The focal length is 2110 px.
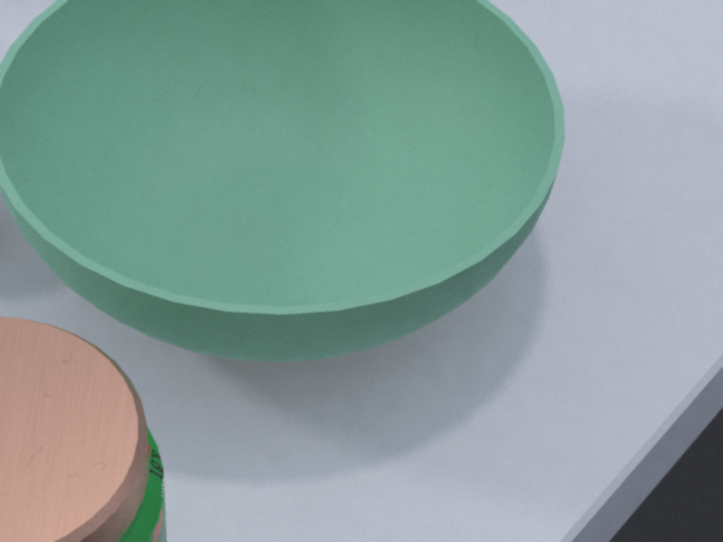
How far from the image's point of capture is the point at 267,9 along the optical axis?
2.337ft

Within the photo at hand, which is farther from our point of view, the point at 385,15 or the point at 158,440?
the point at 385,15

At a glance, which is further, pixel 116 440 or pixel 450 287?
pixel 450 287

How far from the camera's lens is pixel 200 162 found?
0.70m

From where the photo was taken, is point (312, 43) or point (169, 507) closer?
point (169, 507)

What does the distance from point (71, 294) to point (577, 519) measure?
175mm

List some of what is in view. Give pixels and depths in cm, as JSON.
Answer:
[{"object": "bowl", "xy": [276, 163], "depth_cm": 70.3}]

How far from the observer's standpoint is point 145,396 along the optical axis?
632 mm

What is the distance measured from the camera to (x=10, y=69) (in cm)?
65.1

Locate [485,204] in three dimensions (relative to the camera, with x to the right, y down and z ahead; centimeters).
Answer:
(3.9, -2.1, 66.9)

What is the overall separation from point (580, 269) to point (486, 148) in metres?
0.05

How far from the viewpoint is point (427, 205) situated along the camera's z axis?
0.69m

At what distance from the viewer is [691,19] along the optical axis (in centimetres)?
77.4

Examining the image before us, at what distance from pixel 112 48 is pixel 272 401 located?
0.14 meters

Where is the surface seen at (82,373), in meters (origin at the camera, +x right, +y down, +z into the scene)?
(-0.067, 0.025, 0.504)

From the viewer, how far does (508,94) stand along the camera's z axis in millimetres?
678

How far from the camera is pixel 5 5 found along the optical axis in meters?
0.77

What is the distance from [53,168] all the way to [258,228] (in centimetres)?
6.8
